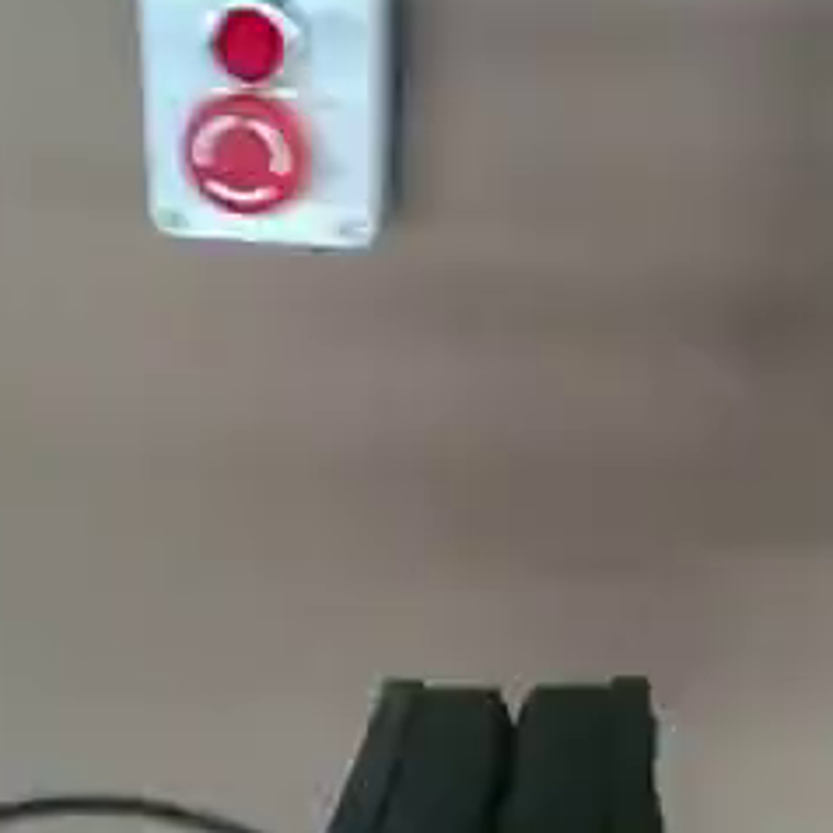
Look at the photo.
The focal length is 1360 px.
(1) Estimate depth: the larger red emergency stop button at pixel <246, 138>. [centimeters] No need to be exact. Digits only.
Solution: 42
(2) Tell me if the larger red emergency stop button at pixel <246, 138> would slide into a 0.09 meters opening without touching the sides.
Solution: Yes
